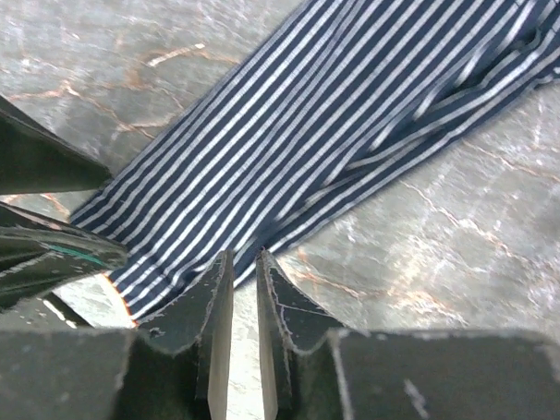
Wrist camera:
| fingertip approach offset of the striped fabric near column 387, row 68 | 89 mm |
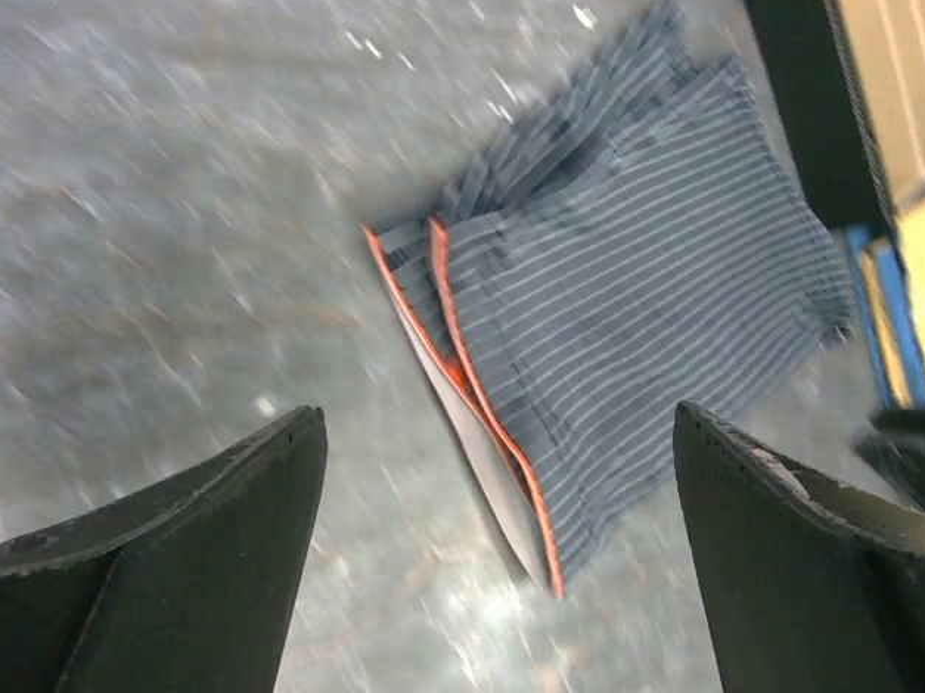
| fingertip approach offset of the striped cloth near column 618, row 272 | 130 mm |
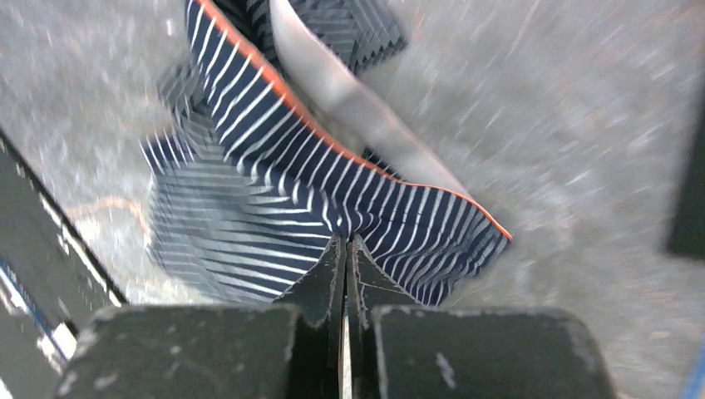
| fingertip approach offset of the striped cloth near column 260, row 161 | 41 mm |
